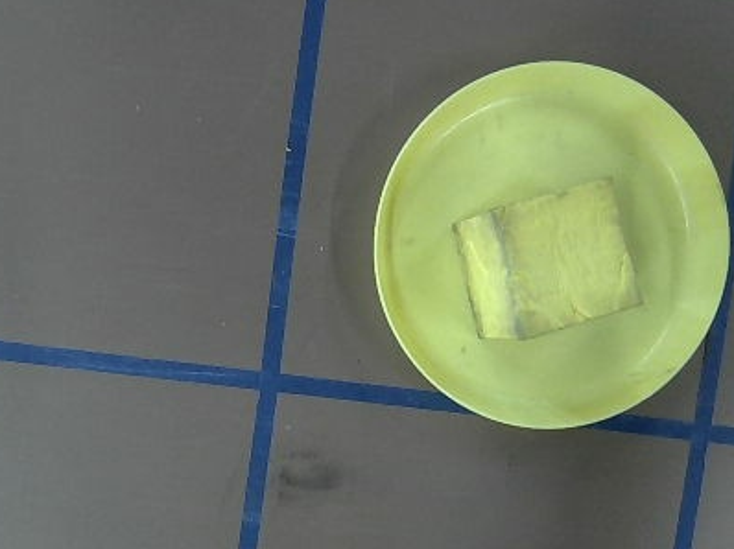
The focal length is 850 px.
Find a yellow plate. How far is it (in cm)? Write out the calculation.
Location: (537, 128)
Endpoints: (551, 63), (551, 426)
Span in pixels = 426 - 63 = 363 px
Real span ≈ 18.2 cm
Depth = focal length * real span / span in pixels = 850 * 18.2 / 363 = 42.6 cm
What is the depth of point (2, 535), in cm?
44.5
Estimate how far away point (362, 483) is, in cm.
45.3
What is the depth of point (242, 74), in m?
0.431
